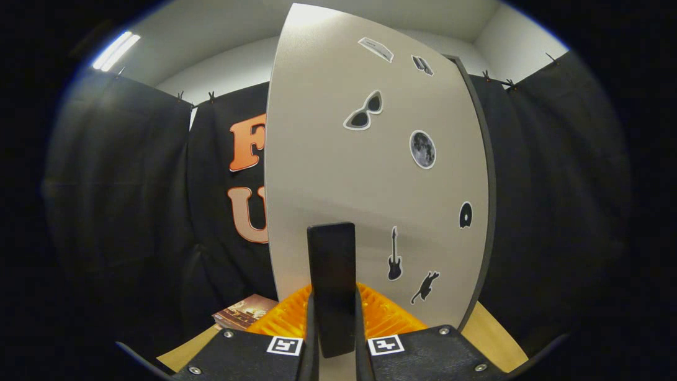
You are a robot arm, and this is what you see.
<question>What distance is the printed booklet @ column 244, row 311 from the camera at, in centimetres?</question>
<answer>about 53.8 centimetres</answer>
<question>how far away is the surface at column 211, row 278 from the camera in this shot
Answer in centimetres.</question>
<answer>about 87.5 centimetres</answer>
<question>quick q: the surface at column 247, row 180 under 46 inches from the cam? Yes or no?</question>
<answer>yes</answer>
